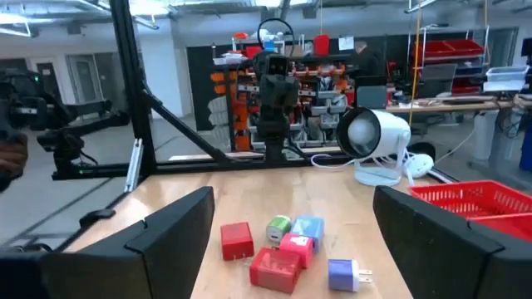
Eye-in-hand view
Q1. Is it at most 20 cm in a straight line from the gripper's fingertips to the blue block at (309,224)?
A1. no

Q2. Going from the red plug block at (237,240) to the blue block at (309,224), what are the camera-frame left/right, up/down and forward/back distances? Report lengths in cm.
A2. 11 cm to the right; 2 cm up; 3 cm forward

